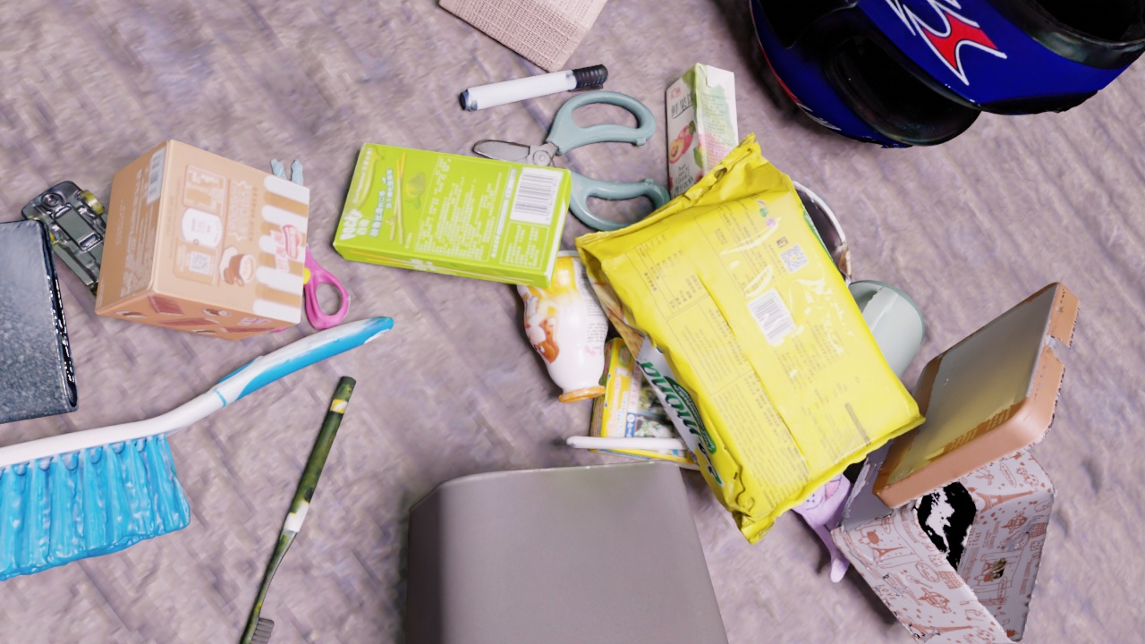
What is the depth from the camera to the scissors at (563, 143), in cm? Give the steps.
Opposite edges: (473, 147), (669, 200)
Actual size across the view ~ 16.6 cm
Apparent size = sqrt((669 - 473)**2 + (200 - 147)**2) = 203 px
Focal length ~ 820 px
Depth = focal length * actual size / apparent size = 820 * 16.6 / 203 = 67.1 cm
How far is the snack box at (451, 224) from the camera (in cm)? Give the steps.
Opposite edges: (345, 197), (563, 227)
Actual size across the view ~ 15.8 cm
Apparent size = sqrt((563 - 345)**2 + (227 - 197)**2) = 220 px
Depth = focal length * actual size / apparent size = 820 * 15.8 / 220 = 58.9 cm
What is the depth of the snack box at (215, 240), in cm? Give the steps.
Opposite edges: (104, 240), (306, 240)
Actual size across the view ~ 12.6 cm
Apparent size = 306 - 104 = 202 px
Depth = focal length * actual size / apparent size = 820 * 12.6 / 202 = 51.1 cm
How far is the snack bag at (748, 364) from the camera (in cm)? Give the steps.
Opposite edges: (672, 200), (836, 476)
Actual size across the view ~ 22.3 cm
Apparent size = sqrt((836 - 672)**2 + (476 - 200)**2) = 321 px
Depth = focal length * actual size / apparent size = 820 * 22.3 / 321 = 57.0 cm
